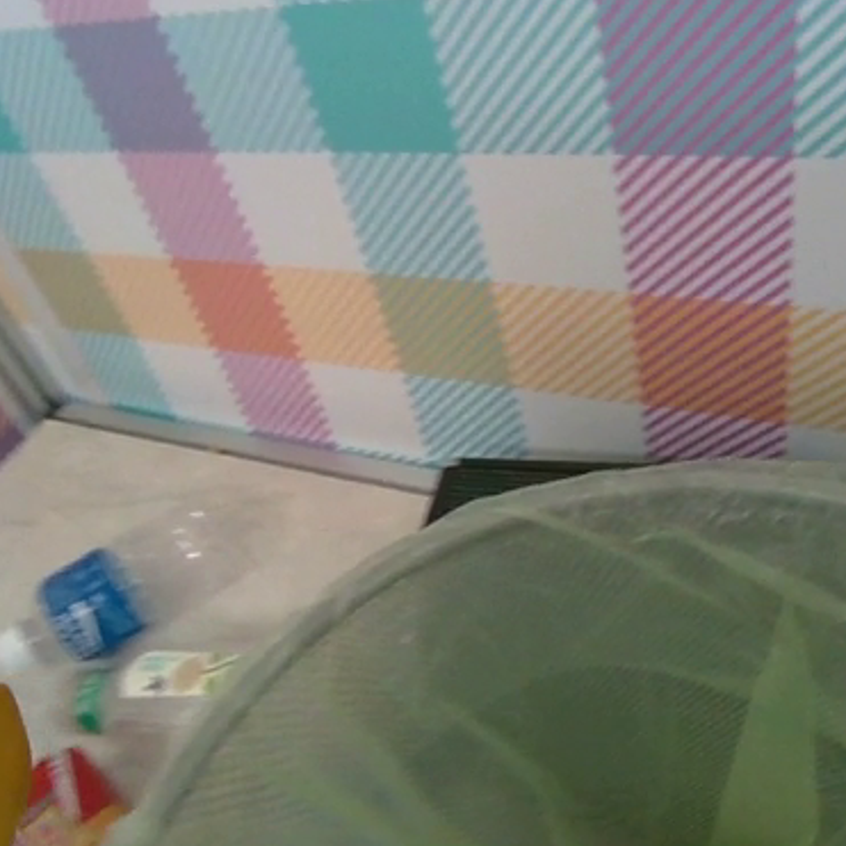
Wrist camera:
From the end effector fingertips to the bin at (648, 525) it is seven inches.
